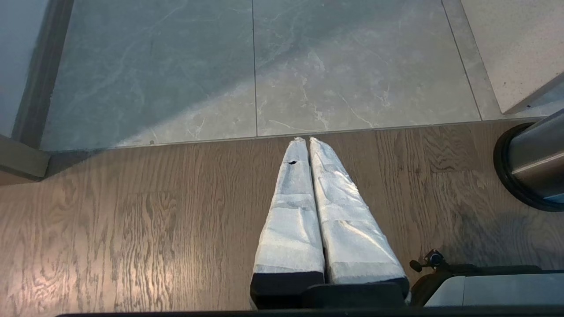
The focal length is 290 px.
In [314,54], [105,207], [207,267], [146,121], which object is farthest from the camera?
[314,54]

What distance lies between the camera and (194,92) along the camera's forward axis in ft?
2.702

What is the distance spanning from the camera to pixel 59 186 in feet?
2.424

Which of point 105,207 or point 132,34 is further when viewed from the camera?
point 132,34

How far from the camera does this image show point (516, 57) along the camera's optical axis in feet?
2.307

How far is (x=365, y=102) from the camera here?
0.796 meters

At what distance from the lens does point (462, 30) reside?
86.8cm

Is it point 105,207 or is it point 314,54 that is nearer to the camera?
point 105,207

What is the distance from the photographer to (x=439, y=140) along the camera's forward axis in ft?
2.467

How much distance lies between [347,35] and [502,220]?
25.74 inches

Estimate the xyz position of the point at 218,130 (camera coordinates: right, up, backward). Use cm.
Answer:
(-17.0, 9.1, -78.0)

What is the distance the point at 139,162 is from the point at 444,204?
0.784 meters

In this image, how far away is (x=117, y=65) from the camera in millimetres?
863

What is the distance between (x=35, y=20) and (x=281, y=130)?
2.513 feet

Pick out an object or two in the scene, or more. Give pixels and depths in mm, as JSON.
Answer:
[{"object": "bin", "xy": [533, 163], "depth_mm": 641}]

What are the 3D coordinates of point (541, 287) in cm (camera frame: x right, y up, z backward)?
(37.4, -17.7, -40.5)

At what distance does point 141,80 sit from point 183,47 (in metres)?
0.162

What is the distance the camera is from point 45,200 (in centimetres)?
72.7
